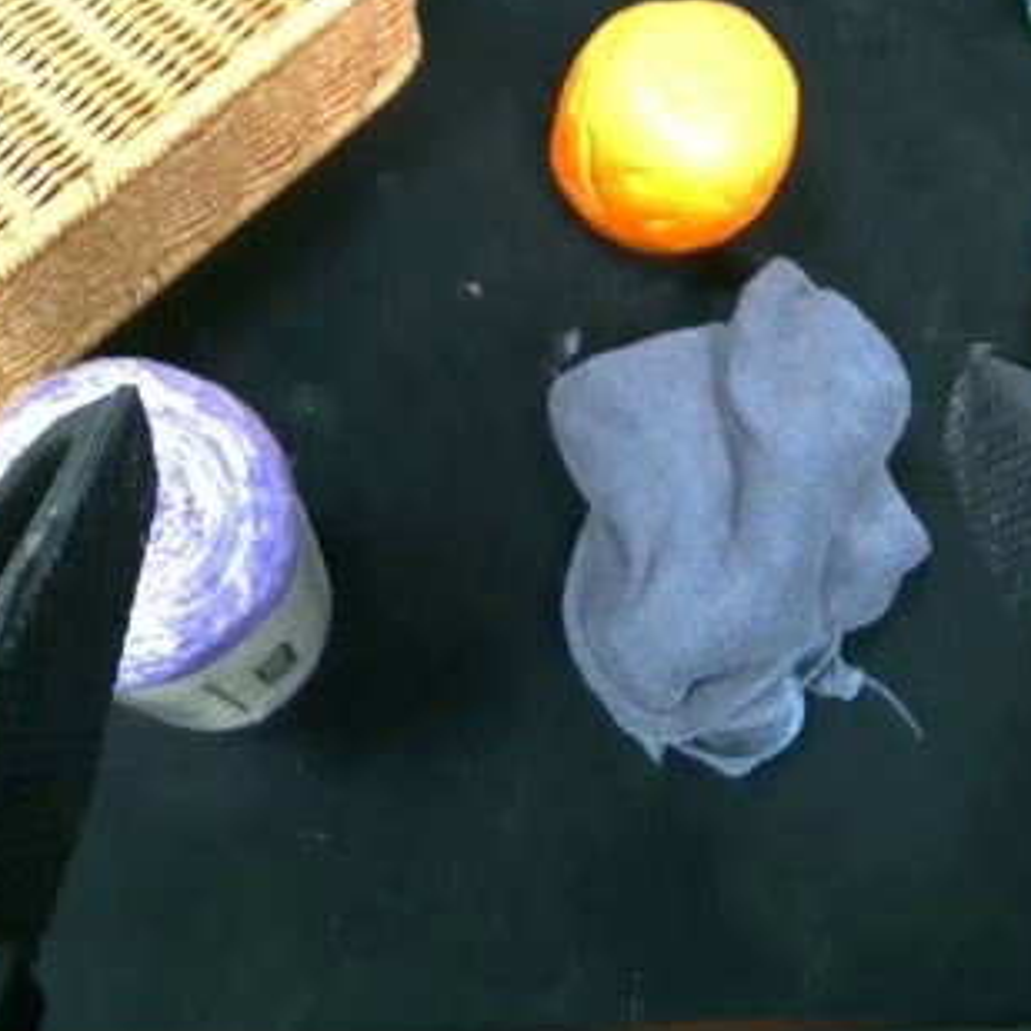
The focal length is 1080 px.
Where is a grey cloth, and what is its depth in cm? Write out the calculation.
Position in the image: (732, 515)
Edge pixels: (713, 323), (769, 760)
Size in pixels = sqrt((769 - 713)**2 + (760 - 323)**2) = 441 px
Actual size ~ 11.9 cm
Depth = focal length * actual size / size in pixels = 1080 * 11.9 / 441 = 29.1 cm
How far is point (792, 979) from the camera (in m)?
0.281
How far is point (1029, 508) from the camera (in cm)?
10.4
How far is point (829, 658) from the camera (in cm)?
30.3
